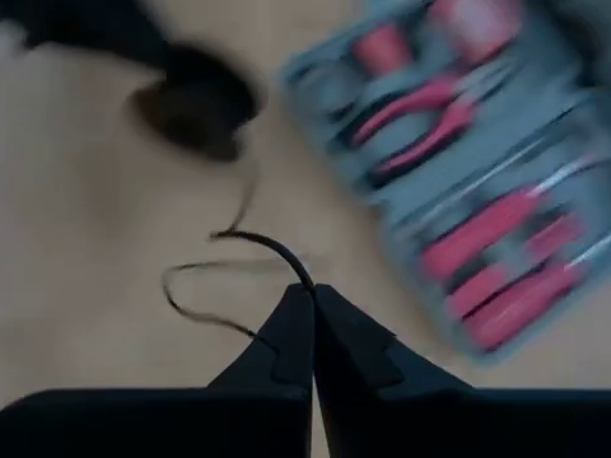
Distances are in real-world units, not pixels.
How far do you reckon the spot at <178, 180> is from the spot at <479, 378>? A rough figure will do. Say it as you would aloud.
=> Two hundred fifty-five millimetres.
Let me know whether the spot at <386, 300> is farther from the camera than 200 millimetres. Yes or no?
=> Yes.
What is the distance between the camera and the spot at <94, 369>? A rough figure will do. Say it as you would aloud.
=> Two hundred fifty-six millimetres.
